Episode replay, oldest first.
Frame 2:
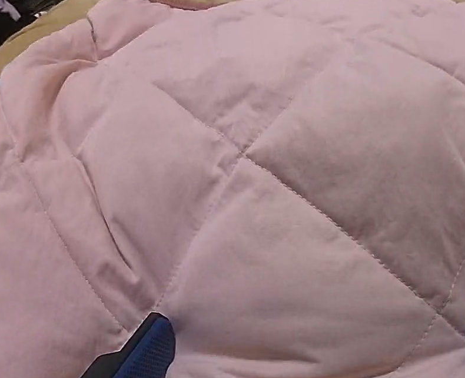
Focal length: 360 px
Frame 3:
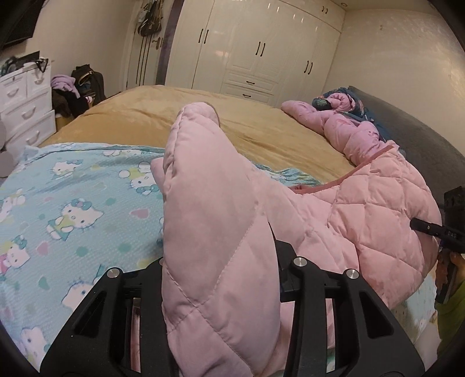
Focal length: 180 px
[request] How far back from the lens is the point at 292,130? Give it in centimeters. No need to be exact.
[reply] 108 cm.
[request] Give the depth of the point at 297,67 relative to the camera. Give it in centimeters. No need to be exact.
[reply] 211 cm.
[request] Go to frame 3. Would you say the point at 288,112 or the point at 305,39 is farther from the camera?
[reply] The point at 305,39.
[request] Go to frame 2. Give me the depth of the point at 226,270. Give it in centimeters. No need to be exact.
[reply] 11 cm.
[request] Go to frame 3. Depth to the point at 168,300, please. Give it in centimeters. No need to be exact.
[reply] 5 cm.
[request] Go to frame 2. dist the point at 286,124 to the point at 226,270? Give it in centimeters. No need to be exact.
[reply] 5 cm.
